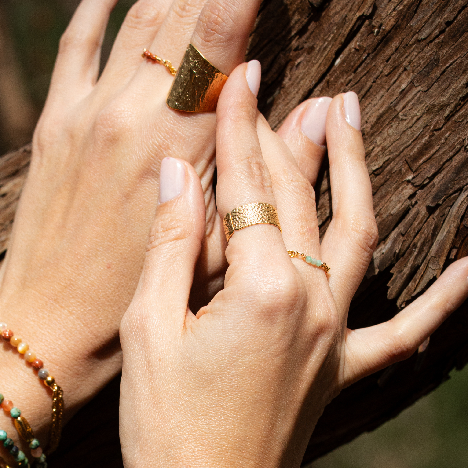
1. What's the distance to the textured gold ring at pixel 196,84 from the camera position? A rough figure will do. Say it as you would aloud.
One hundred ninety-seven millimetres.
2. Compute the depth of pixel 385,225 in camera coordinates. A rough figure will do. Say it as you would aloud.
Two hundred four millimetres.
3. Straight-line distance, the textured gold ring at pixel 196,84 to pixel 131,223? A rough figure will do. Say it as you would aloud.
Fifty millimetres.
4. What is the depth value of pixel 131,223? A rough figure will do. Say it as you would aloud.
Two hundred five millimetres.
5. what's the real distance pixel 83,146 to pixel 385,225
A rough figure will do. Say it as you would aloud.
One hundred eight millimetres.
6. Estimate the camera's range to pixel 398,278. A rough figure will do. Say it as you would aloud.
Two hundred five millimetres.
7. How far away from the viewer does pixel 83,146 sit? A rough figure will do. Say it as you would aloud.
Two hundred eighteen millimetres.
